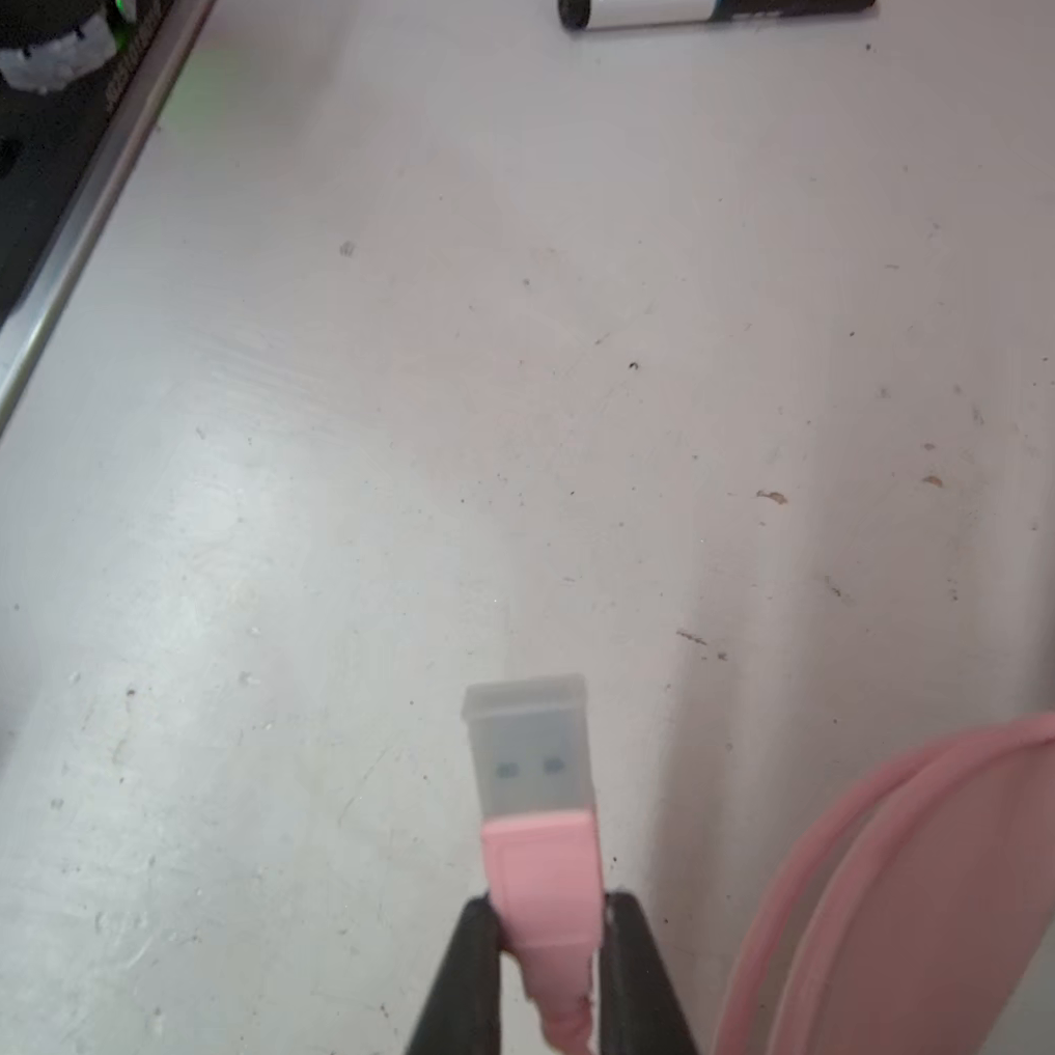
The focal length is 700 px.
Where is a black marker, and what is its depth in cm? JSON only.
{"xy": [603, 0], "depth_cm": 27.1}
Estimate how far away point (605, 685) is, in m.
0.21
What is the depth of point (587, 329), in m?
0.25
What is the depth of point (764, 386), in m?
0.25
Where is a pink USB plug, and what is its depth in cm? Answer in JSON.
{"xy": [526, 834], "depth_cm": 8.0}
